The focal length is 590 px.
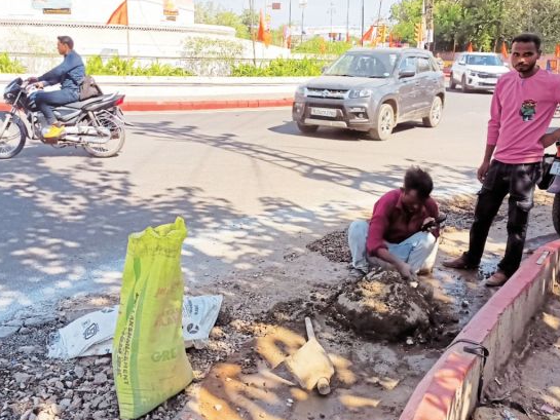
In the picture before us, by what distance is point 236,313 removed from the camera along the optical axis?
376cm

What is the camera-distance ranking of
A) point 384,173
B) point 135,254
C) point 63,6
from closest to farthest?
point 135,254 < point 384,173 < point 63,6

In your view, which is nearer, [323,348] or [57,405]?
[57,405]

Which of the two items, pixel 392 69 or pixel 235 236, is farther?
pixel 392 69

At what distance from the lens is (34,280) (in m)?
4.20

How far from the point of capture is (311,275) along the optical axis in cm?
444

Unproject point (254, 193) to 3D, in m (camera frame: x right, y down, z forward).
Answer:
(-0.30, -0.19, 6.90)

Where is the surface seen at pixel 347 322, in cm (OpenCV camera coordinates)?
(42, 70, 366)

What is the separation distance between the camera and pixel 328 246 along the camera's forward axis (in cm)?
508

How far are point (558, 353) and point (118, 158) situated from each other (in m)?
6.69

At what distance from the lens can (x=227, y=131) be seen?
38.2 feet

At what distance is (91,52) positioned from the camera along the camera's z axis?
27.9 metres

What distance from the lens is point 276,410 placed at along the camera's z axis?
283 cm

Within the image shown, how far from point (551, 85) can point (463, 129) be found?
30.5ft

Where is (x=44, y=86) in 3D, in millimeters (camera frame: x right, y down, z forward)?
(-3266, -1711, 8127)

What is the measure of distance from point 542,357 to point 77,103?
22.8 feet

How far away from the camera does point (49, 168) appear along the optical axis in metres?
7.68

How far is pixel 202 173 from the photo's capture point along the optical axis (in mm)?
7846

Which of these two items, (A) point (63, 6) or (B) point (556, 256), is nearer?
(B) point (556, 256)

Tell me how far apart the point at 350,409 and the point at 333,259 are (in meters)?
2.02

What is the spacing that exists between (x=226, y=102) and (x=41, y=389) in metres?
14.3

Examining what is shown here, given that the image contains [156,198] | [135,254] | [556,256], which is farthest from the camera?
[156,198]

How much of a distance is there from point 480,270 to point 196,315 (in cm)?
250
